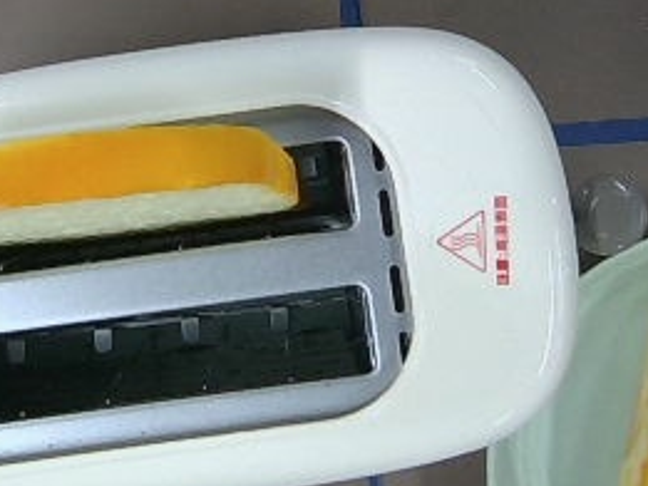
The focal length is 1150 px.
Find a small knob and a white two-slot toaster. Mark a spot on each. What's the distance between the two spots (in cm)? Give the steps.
Small knob: at (609, 212), depth ≈ 34.4 cm
White two-slot toaster: at (214, 412), depth ≈ 32.5 cm
Difference across the image ≈ 12.9 cm
Depth difference = 34.4 - 32.5 = 1.9 cm
Distance = √(difference across the image² + depth difference²) = √(12.9² + 1.9²) = 13.0 cm
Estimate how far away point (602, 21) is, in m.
0.475
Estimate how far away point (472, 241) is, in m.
0.318
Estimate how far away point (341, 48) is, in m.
0.322
